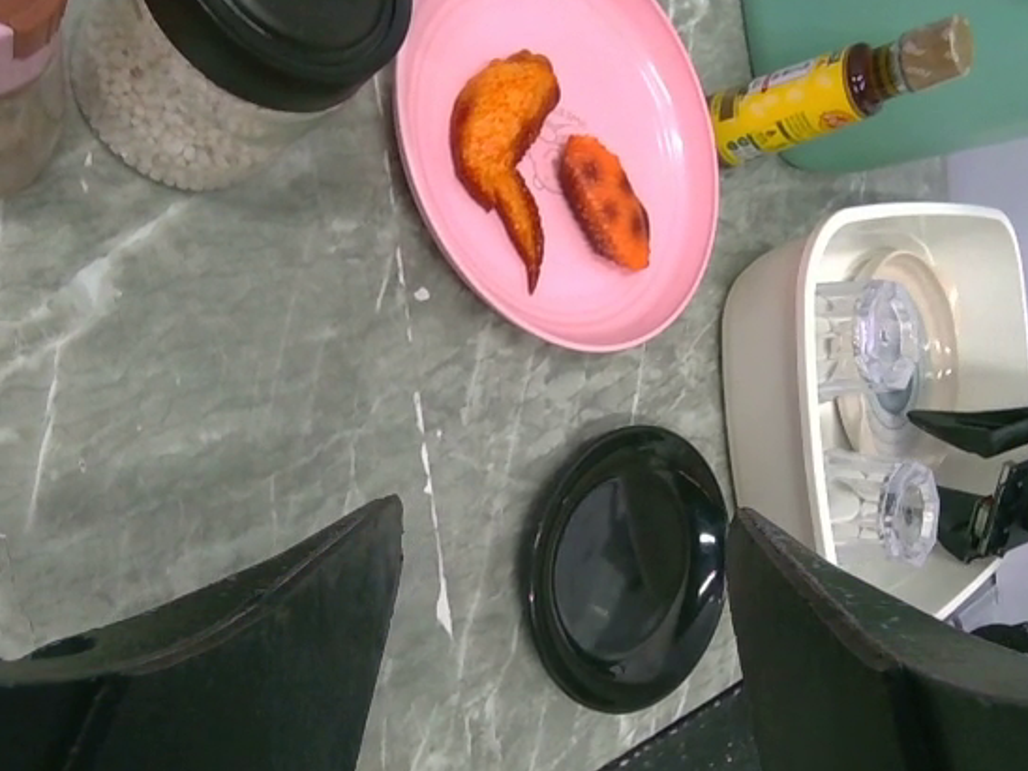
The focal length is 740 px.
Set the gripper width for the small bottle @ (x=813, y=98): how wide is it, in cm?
4cm
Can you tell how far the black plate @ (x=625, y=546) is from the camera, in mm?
395mm
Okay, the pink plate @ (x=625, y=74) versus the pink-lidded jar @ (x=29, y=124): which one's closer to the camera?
The pink-lidded jar
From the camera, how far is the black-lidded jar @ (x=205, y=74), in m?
0.18m
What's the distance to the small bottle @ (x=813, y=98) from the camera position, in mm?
382mm
